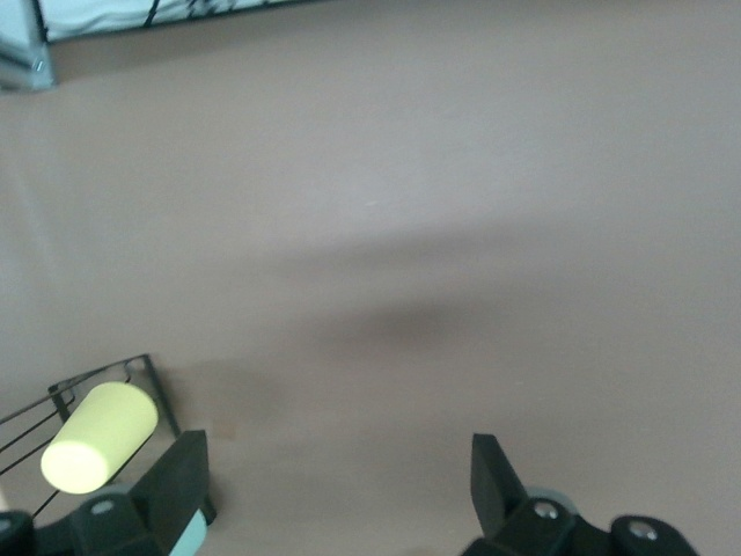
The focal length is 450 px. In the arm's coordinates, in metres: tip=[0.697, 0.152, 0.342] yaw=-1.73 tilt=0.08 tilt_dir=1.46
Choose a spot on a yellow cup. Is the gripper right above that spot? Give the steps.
Yellow cup: pixel (114, 419)
Spot straight below the gripper: (386, 296)
Offset right in the image ≈ -0.257 m
Offset up in the image ≈ -0.103 m
Image right, in the arm's axes = (cos(yaw), sin(yaw)) = (cos(-1.73), sin(-1.73)) = (-0.159, -0.987)
Image up, in the arm's axes = (-sin(yaw), cos(yaw)) = (0.987, -0.159)
Move = offset right × image right + offset up × image up = -0.257 × (-0.159, -0.987) + (-0.103) × (0.987, -0.159) = (-0.061, 0.270) m
New position = tip + move = (0.697, 0.152) + (-0.061, 0.270) = (0.636, 0.422) m
Distance to move = √((-0.061)² + 0.270²) = 0.277 m
Lined up (within 0.02 m)? 0.277 ≥ 0.02, so no
